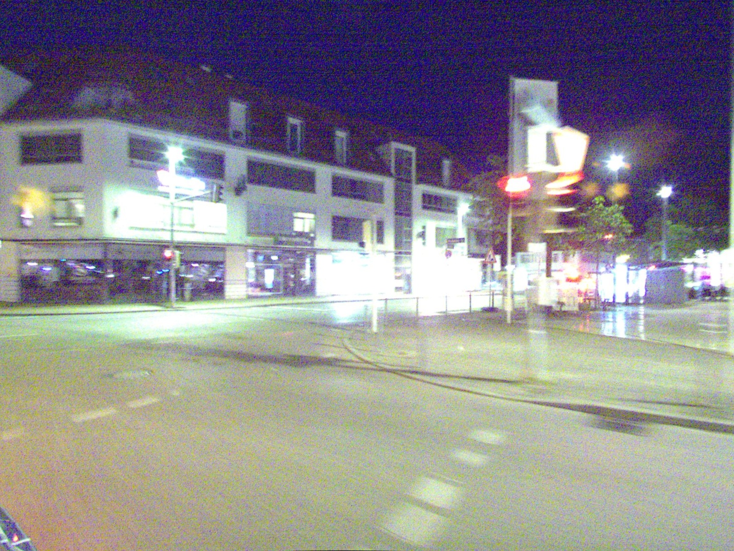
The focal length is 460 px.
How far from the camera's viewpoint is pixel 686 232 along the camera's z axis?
35999 millimetres

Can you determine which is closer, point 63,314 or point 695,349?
point 695,349

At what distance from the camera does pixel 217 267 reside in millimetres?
33060

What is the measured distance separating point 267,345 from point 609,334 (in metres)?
8.84

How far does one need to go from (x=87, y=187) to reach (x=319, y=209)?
16.1 metres

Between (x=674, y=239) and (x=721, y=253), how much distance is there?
6.85 metres

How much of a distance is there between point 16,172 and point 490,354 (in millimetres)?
28844

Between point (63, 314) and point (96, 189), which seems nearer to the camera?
point (63, 314)

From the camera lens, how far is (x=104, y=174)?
25022 millimetres

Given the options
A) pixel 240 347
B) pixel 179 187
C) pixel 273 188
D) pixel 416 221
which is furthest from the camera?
pixel 416 221

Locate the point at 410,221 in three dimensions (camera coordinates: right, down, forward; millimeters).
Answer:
(4089, -4980, 43723)

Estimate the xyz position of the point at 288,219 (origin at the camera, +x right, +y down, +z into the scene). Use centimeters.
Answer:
(-587, -408, 3385)

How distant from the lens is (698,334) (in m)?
12.6

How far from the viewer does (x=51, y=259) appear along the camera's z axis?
25.3 m

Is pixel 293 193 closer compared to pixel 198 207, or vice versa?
pixel 198 207

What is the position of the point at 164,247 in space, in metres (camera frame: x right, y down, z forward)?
(-12.33, -1.66, 27.28)

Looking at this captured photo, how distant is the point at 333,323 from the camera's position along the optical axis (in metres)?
17.1

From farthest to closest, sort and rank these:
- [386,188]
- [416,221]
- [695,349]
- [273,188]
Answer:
[416,221] → [386,188] → [273,188] → [695,349]

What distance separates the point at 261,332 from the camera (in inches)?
556

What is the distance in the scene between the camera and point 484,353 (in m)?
9.36

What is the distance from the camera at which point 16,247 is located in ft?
83.8

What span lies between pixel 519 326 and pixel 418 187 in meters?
30.5

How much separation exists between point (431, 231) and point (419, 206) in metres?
2.84
